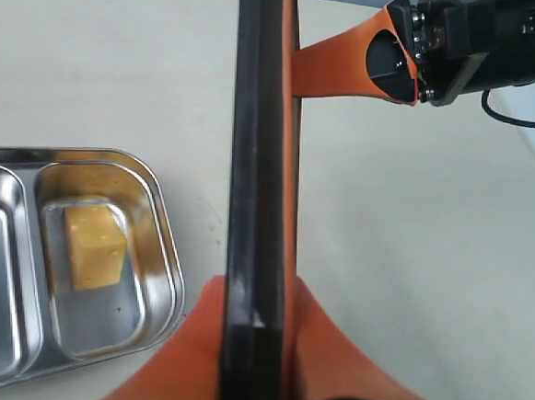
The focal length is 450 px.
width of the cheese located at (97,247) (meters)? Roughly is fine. 0.04 meters, roughly.
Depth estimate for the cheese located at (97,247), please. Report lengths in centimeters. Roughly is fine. The camera is 32 centimeters from the cheese located at (97,247).
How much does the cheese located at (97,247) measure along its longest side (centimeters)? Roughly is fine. Around 7 centimeters long.
